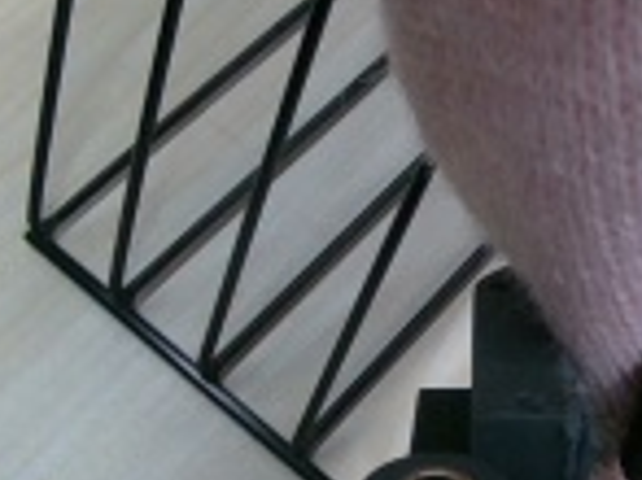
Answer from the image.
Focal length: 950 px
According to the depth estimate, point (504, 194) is 8.0 cm from the camera.
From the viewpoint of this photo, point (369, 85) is 29.4 cm away.
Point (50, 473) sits 24.7 cm from the camera.
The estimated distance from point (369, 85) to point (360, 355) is 8.7 cm.
